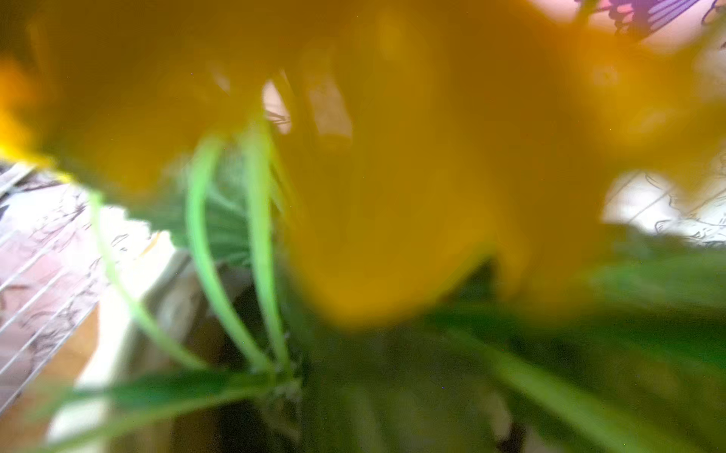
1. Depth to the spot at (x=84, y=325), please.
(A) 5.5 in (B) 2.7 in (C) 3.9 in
(A) 5.5 in
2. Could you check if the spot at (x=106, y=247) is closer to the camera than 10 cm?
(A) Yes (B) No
(B) No
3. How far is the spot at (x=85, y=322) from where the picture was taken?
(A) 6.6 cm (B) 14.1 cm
(B) 14.1 cm
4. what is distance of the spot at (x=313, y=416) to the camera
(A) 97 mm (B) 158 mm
(A) 97 mm
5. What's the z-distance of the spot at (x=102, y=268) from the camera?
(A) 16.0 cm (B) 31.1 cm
(A) 16.0 cm
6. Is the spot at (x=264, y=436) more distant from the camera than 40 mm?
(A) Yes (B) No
(A) Yes
